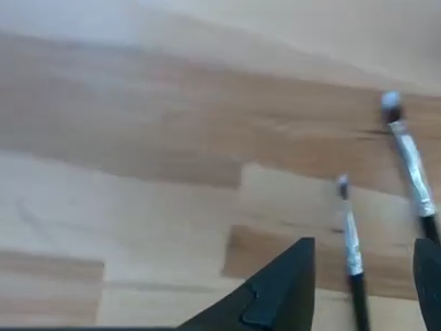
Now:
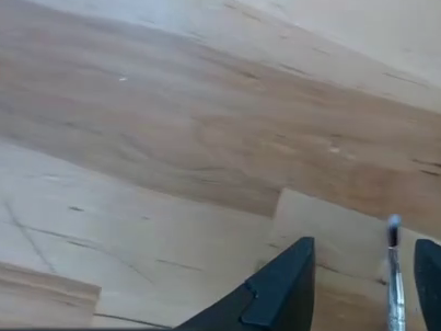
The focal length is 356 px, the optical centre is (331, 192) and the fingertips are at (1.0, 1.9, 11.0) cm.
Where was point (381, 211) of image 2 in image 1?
[326, 173]
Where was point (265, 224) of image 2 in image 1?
[232, 195]
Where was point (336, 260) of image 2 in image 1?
[296, 216]
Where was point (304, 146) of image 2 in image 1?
[256, 127]
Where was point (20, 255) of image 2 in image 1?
[36, 244]
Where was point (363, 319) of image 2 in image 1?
[326, 262]
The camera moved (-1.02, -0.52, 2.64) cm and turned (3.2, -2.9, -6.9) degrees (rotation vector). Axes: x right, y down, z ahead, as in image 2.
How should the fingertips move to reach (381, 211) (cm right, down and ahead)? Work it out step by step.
Same point in image 1: (326, 173)
Lens distortion: small
Without the rotation = (326, 173) rotated by (-3.2, 2.9, 6.9) degrees = (345, 193)
Shift in x = 345 - 381 = -36 px
Pixels from centre = 345 - 331 = 14 px
Depth = (focal length * move right - pixels from centre * move ahead) / shift = (356 * (-1.02) - 14 * 2.64) / (-36) = (-363.12 - 36.96) / (-36) = -400.08 / (-36) = 11.1 cm
Right of the camera = (x - centre x) * depth / focal length = (381 - 331) * 11.1 / 356 = 1.6 cm
Down from the camera = (y - centre y) * depth / focal length = (211 - 192) * 11.1 / 356 = 0.6 cm
From the fingertips = (right, down, depth) - fingertips = (1.6, 0.6, 11.1) - (1.0, 1.9, 11.0) = (0.6, -1.3, 0.1) cm
Between the fingers? maybe
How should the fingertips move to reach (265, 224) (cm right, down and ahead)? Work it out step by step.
Same point in image 1: (232, 195)
Lens distortion: small
Without the rotation = (232, 195) rotated by (-3.2, 2.9, 6.9) degrees = (250, 204)
Shift in y = 204 - 224 = -20 px
Pixels from centre = 204 - 192 = 12 px
Depth = (focal length * move down - pixels from centre * move ahead) / shift = (356 * (-0.52) - 12 * 2.64) / (-20) = (-185.12 - 31.68) / (-20) = -216.8 / (-20) = 10.8 cm
Right of the camera = (x - centre x) * depth / focal length = (265 - 331) * 10.8 / 356 = -2.0 cm
Down from the camera = (y - centre y) * depth / focal length = (224 - 192) * 10.8 / 356 = 1.0 cm
From the fingertips = (right, down, depth) - fingertips = (-2.0, 1.0, 10.8) - (1.0, 1.9, 11.0) = (-3.0, -0.9, -0.2) cm
Between the fingers? maybe
